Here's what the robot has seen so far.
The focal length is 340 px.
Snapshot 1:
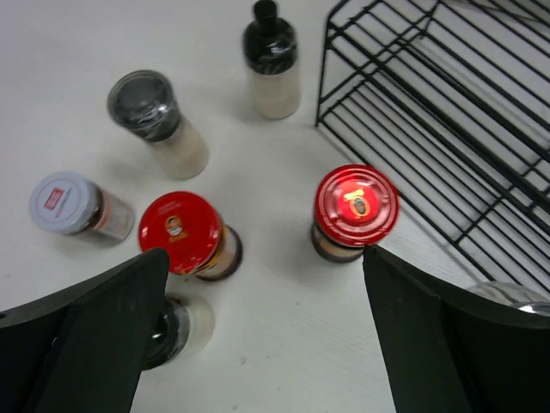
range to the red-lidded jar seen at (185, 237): 26 cm
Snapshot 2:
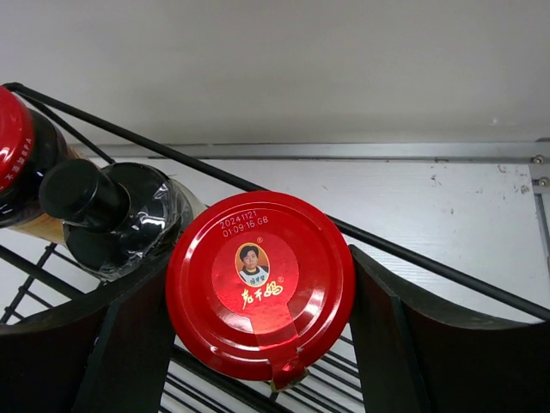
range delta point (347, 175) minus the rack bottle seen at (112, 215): 28 cm
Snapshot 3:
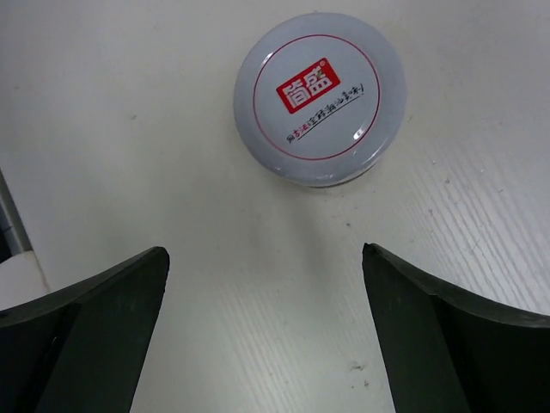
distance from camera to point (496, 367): 6 cm
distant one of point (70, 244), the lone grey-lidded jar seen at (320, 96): point (70, 244)
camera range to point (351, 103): 12 cm
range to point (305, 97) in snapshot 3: 12 cm
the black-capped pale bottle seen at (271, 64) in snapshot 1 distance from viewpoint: 34 cm
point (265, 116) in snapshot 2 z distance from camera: 40 cm
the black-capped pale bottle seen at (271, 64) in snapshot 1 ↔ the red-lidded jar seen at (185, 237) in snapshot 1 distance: 20 cm
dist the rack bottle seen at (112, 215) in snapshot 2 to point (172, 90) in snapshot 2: 27 cm
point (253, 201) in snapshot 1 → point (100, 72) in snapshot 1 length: 29 cm
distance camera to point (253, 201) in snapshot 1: 41 cm
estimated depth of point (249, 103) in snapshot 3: 12 cm
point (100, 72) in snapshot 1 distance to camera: 47 cm
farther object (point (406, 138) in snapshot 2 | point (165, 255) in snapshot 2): point (406, 138) in snapshot 2
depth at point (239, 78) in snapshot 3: 12 cm
